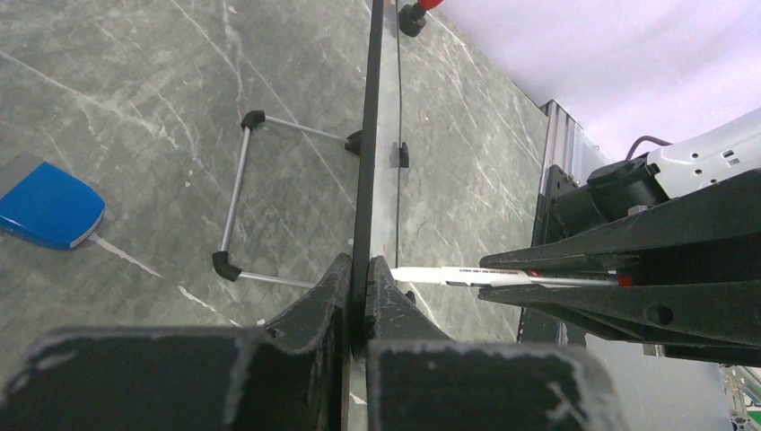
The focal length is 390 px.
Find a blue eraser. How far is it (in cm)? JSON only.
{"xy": [51, 206], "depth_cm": 22.7}
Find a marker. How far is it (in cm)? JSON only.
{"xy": [452, 276], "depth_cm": 20.0}
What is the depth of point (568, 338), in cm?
47.8
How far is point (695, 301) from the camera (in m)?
0.144
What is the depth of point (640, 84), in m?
0.680
